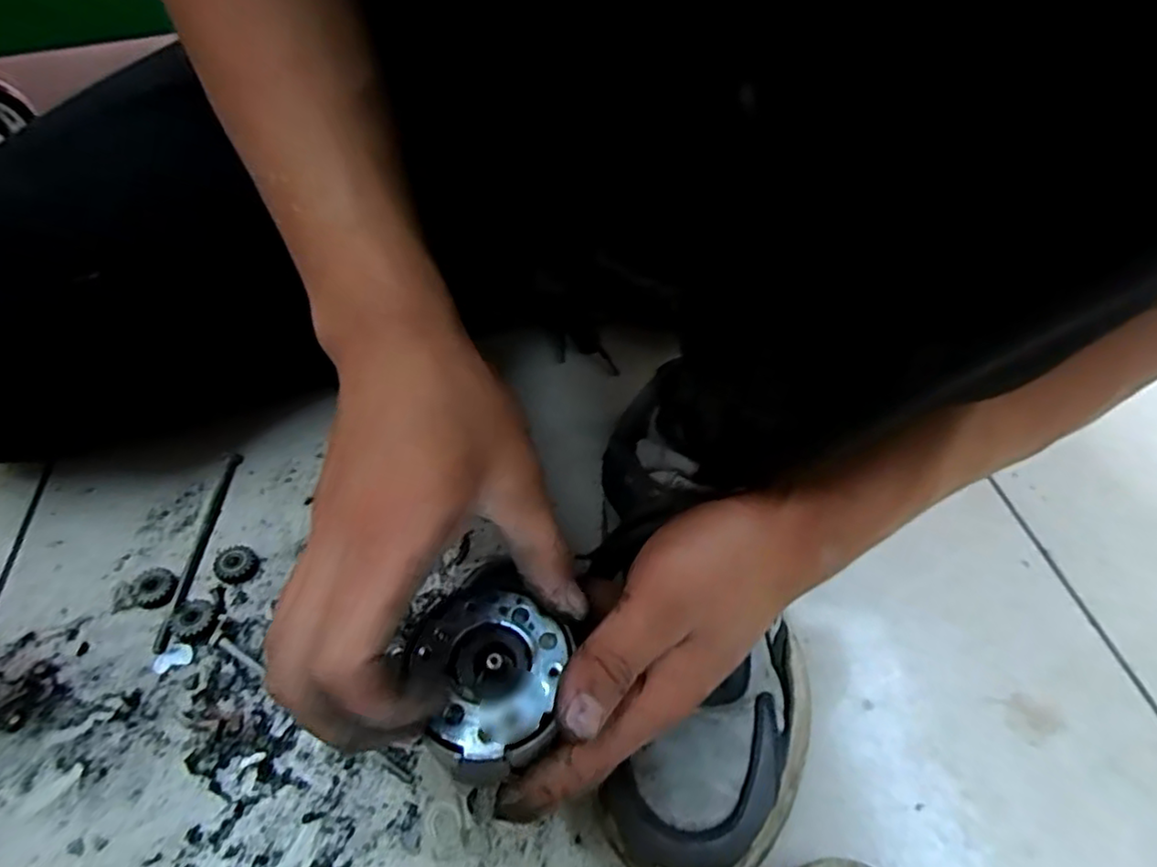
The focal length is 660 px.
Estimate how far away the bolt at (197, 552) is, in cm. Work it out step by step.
Endpoints: (236, 453), (156, 653)
True size ≈ 12.2 cm
Size in pixels = √((236 − 156)² + (653 − 453)²) = 215 px
Distance = focal length × true size ÷ size in pixels = 660 × 12.2 ÷ 215 = 37.5 cm
